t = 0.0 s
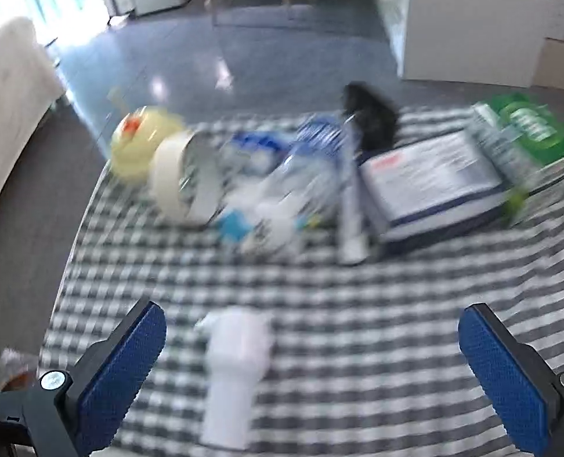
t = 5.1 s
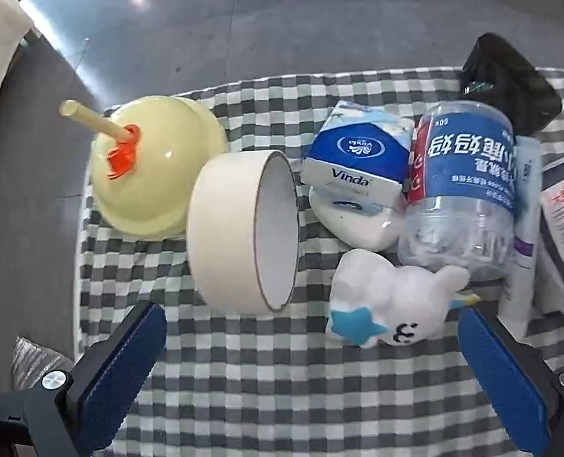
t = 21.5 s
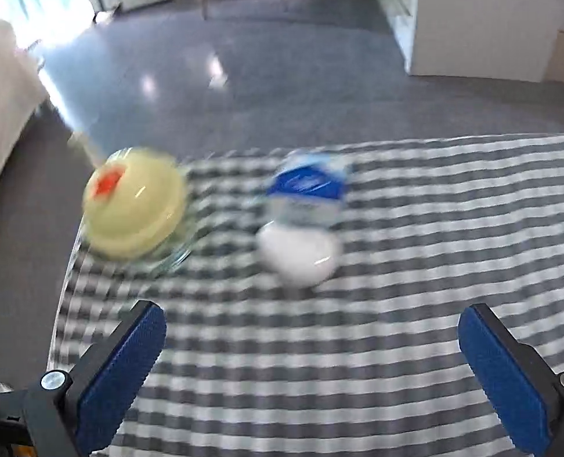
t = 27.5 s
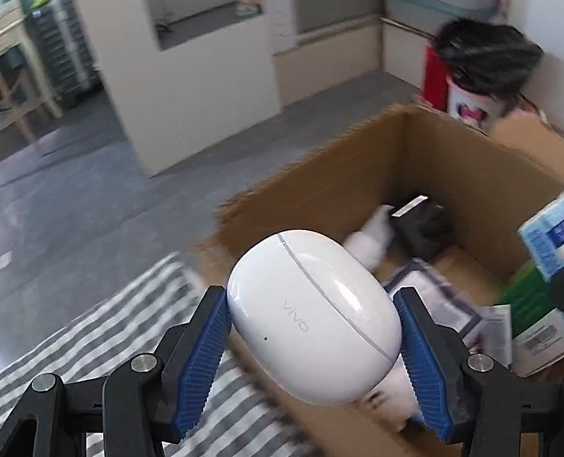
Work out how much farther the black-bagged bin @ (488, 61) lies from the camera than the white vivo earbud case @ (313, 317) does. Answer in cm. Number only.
75.1
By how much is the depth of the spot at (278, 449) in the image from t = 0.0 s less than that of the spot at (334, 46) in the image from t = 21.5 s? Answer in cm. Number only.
111.1
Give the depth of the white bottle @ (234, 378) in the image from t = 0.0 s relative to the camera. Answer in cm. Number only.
22.8
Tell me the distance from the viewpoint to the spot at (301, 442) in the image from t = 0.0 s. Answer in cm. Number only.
21.0
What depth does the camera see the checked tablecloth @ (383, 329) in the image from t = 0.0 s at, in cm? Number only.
25.0
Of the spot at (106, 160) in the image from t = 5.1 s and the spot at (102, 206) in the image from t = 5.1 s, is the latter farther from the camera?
Yes
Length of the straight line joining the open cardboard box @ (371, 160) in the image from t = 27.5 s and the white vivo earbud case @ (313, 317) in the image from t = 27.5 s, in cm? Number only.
26.1
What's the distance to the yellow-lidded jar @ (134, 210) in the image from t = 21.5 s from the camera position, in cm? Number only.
21.3
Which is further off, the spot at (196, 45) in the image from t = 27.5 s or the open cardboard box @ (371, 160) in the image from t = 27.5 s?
spot at (196, 45) in the image from t = 27.5 s
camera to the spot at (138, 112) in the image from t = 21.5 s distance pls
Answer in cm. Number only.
124.2
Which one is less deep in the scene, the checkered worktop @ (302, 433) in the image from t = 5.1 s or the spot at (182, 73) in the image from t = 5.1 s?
checkered worktop @ (302, 433) in the image from t = 5.1 s
